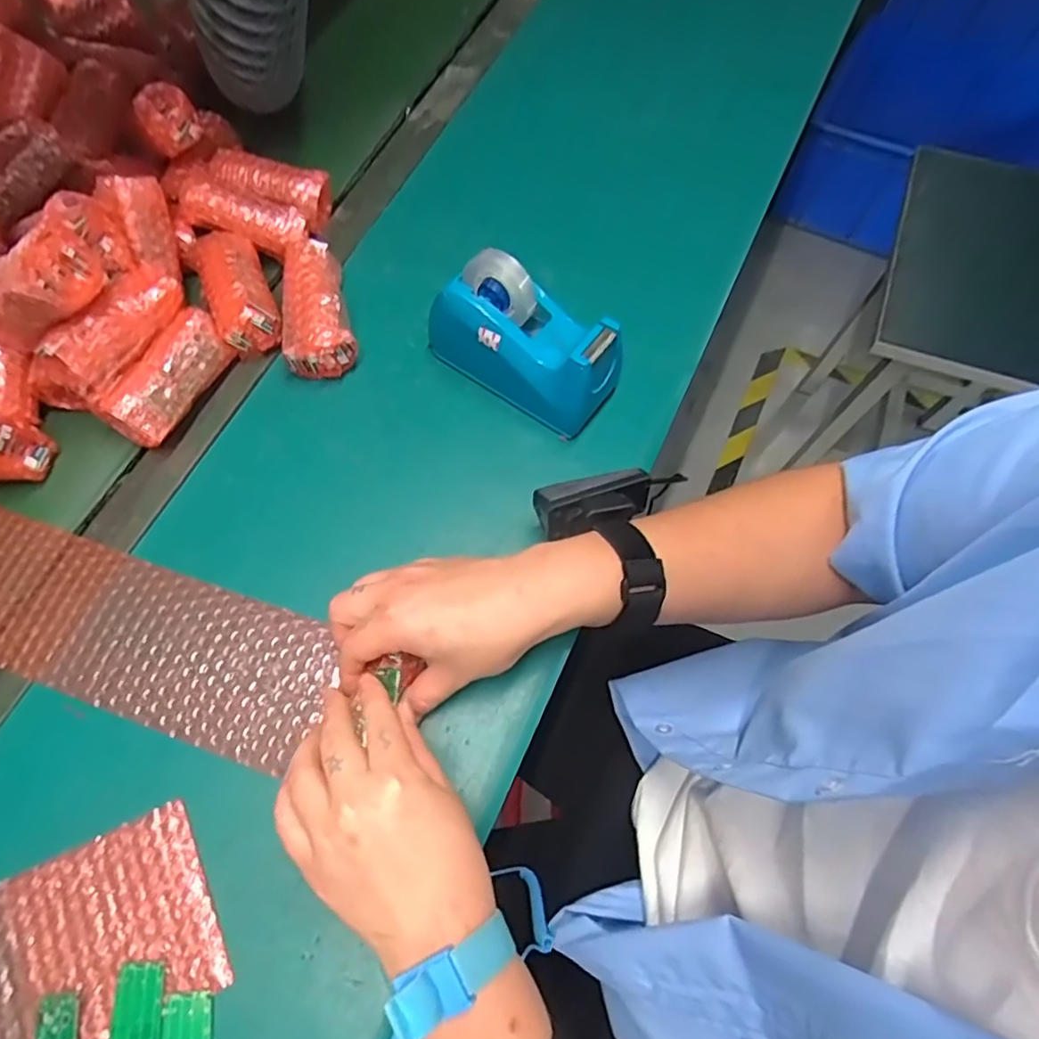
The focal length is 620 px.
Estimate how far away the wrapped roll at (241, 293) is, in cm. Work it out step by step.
Endpoints: (214, 231), (260, 355)
Actual size ~ 10.4 cm
Size in the image = sqrt((260 - 214)**2 + (355 - 231)**2) = 132 px
Distance from the camera = focal length * actual size / size in the image = 620 * 10.4 / 132 = 48.8 cm
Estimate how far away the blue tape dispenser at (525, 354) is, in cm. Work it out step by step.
Endpoints: (443, 287), (611, 394)
Actual size ~ 14.3 cm
Size in the image = sqrt((611 - 443)**2 + (394 - 287)**2) = 199 px
Distance from the camera = focal length * actual size / size in the image = 620 * 14.3 / 199 = 44.6 cm
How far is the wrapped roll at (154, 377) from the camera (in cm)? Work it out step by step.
Endpoints: (209, 315), (104, 422)
Actual size ~ 11.1 cm
Size in the image = sqrt((209 - 104)**2 + (422 - 315)**2) = 150 px
Distance from the camera = focal length * actual size / size in the image = 620 * 11.1 / 150 = 45.9 cm
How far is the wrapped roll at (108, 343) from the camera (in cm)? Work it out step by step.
Endpoints: (39, 394), (178, 280)
Actual size ~ 12.4 cm
Size in the image = sqrt((178 - 39)**2 + (394 - 280)**2) = 180 px
Distance from the camera = focal length * actual size / size in the image = 620 * 12.4 / 180 = 42.7 cm
